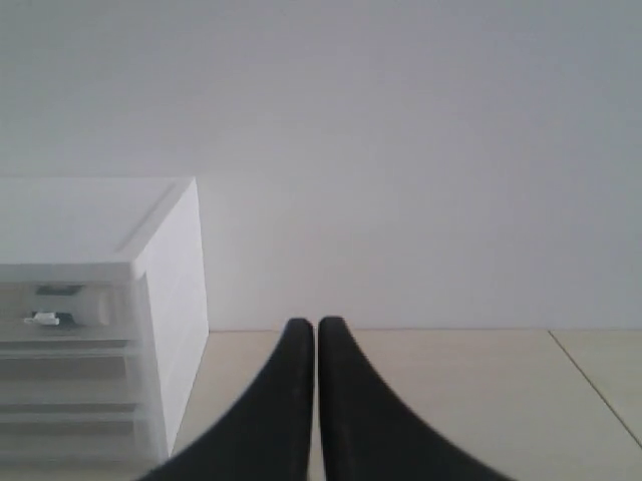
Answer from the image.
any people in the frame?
no, nobody

does point (130, 271) sit closer to the lens than point (53, 467) does
Yes.

How much is the distance from point (432, 195) to the cabinet at (90, 302)? Roughly is fine.
About 0.43 metres.

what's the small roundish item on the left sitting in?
the white cabinet

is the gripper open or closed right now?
closed, or nearly so

Of point (598, 62) and the cabinet at (90, 302), which lies nearer to the camera?
The cabinet at (90, 302).

